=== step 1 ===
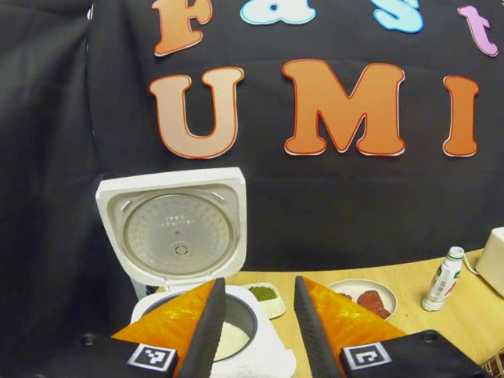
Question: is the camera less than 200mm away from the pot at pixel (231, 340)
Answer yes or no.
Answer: No.

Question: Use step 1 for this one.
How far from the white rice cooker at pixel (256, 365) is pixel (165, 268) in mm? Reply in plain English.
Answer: That's roughly 272mm.

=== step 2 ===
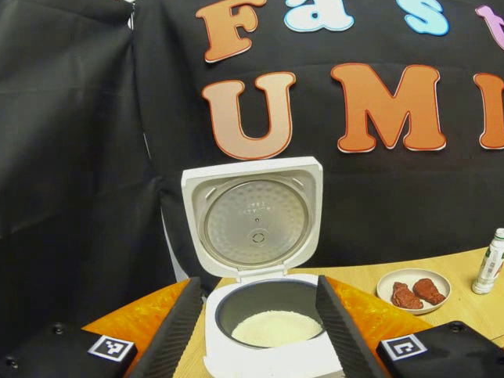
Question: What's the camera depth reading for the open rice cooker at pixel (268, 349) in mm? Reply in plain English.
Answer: Looks like 274mm.

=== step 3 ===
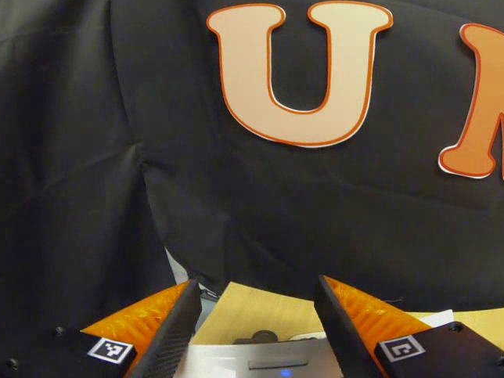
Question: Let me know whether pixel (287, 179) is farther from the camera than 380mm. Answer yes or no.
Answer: Yes.

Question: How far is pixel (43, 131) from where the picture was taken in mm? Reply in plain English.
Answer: Depth: 391mm.

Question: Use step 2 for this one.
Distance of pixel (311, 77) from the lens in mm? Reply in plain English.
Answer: Around 699mm.

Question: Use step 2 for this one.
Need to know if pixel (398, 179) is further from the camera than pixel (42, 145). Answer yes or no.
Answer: Yes.

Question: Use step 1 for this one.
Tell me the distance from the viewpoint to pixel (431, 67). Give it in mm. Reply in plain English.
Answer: I'd say 518mm.

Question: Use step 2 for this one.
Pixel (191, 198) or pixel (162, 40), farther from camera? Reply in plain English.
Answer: Pixel (162, 40) sits farther back.

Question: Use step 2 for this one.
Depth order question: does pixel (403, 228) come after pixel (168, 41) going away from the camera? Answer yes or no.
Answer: No.

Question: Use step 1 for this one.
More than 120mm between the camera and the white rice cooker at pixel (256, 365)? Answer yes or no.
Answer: Yes.

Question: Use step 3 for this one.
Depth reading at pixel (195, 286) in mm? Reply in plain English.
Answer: Its depth is about 140mm.

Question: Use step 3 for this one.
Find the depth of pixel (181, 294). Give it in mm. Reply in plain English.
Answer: I'd estimate 125mm.

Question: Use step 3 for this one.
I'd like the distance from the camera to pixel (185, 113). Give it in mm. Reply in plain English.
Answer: The camera is 583mm from pixel (185, 113).

